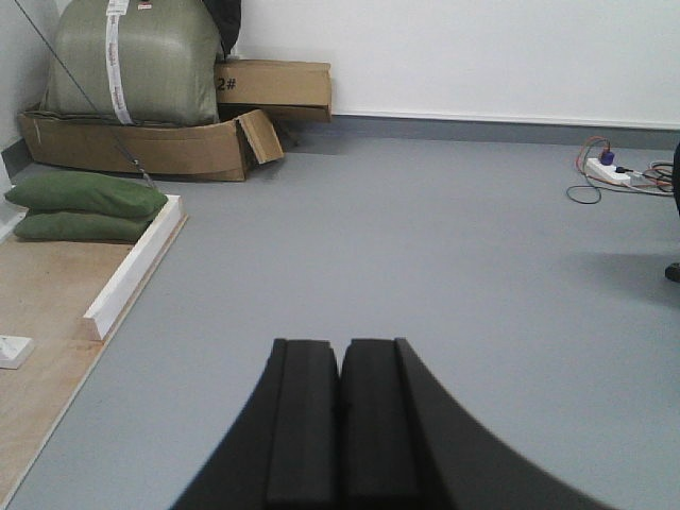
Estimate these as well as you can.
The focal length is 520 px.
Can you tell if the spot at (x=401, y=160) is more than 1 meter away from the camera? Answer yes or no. yes
